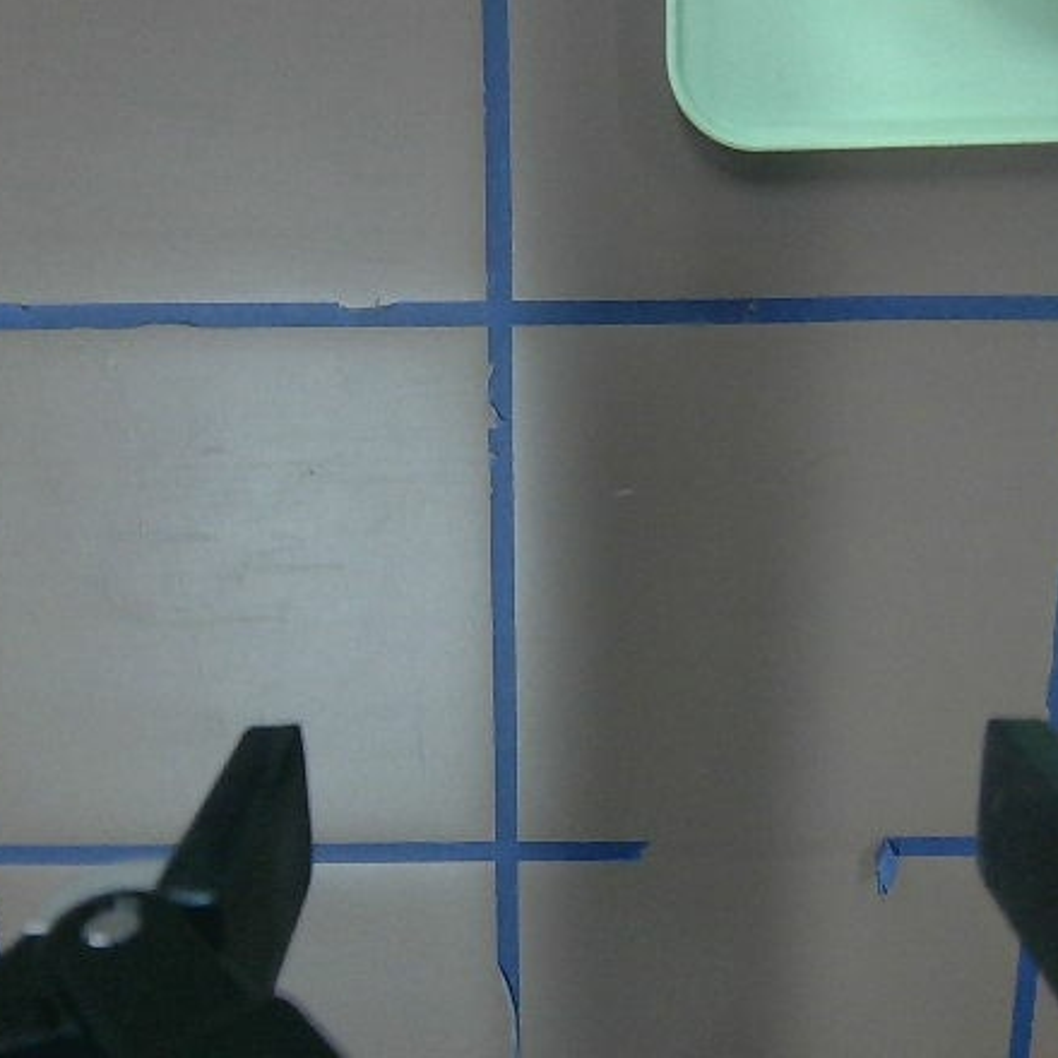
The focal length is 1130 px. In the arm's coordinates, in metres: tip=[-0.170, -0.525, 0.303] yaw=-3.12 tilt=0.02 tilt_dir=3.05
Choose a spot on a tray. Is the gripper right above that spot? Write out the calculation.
Tray: pixel (833, 25)
Going straight down, the gripper lands at: (589, 416)
Gap right in the picture ≈ 0.092 m
Gap up in the picture ≈ 0.148 m
Picture right, in the arm's axes = (cos(yaw), sin(yaw)) = (cos(-3.12), sin(-3.12)) = (-1.000, -0.022)
Picture up, in the arm's axes = (-sin(yaw), cos(yaw)) = (0.022, -1.000)
Move = gap right · picture right + gap up · picture up = 0.092 · (-1.000, -0.022) + 0.148 · (0.022, -1.000) = (-0.089, -0.150) m
Target = tip + move = (-0.170, -0.525) + (-0.089, -0.150) = (-0.259, -0.675) m
Length of the move = √((-0.089)² + (-0.150)²) = 0.174 m
Lined up (within 0.02 m)? 0.174 ≥ 0.02, so no
